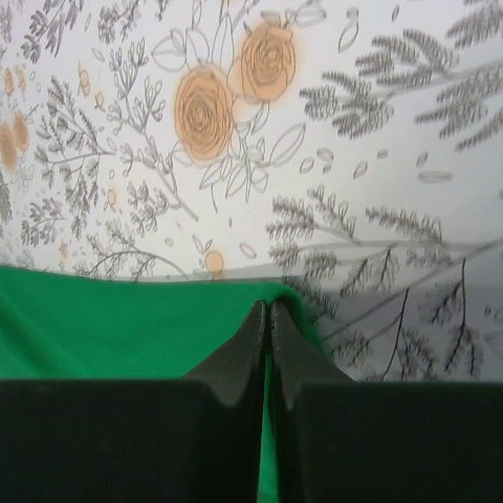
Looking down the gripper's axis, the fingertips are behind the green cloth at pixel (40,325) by 10.4 cm.
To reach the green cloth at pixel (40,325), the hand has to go left.
